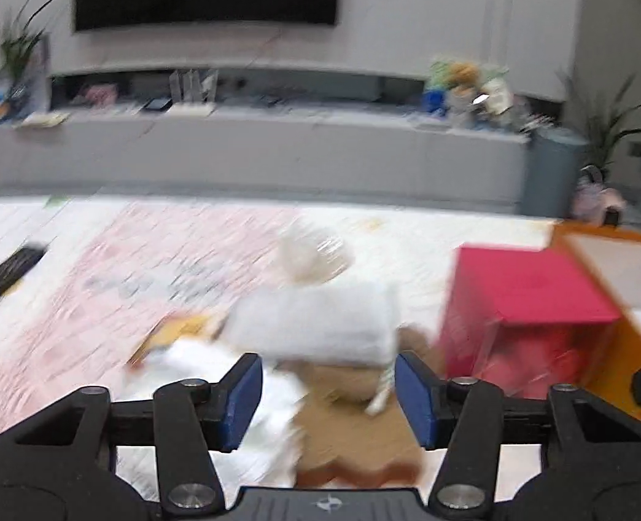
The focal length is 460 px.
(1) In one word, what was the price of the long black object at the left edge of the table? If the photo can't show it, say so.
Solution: Unknown
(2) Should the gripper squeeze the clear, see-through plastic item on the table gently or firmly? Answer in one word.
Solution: Gently
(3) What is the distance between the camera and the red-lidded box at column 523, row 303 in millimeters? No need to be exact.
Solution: around 313mm
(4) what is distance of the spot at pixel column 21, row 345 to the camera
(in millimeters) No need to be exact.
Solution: around 387mm
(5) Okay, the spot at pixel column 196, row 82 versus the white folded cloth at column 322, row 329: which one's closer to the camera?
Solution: the white folded cloth at column 322, row 329
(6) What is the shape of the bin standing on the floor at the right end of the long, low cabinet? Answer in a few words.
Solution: Roughly cylindrical
